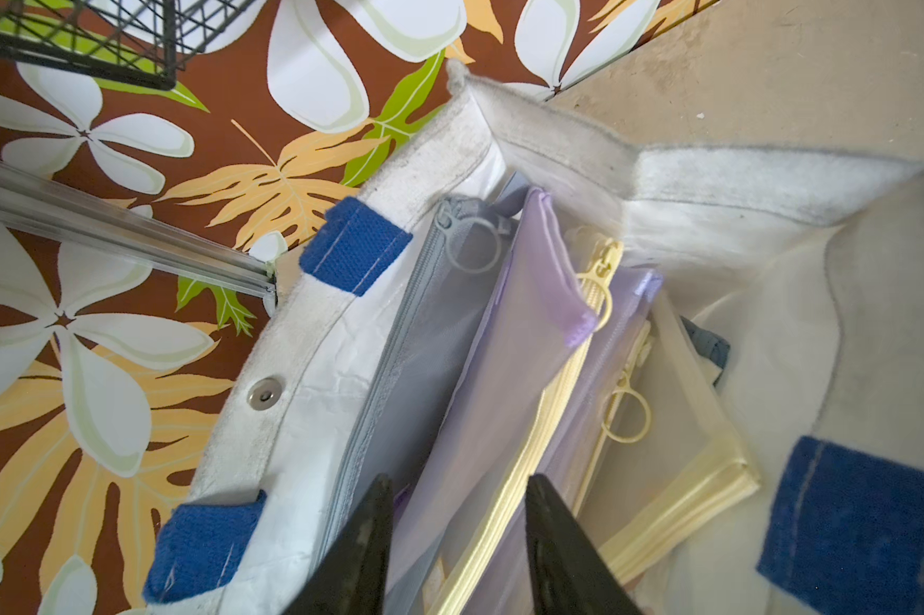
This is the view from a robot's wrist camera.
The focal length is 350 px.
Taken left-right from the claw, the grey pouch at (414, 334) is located 2cm to the left.
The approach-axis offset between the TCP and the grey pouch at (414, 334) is 9cm.
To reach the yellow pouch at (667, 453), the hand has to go right.
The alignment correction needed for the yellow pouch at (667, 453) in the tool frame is 8cm to the right and 3cm down.
